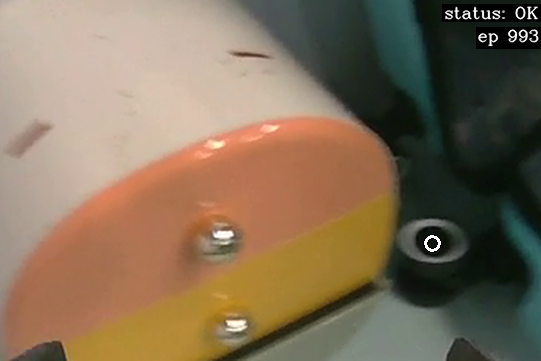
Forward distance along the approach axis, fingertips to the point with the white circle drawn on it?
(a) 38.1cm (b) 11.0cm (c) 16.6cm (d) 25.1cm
d

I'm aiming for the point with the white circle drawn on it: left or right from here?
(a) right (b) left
a

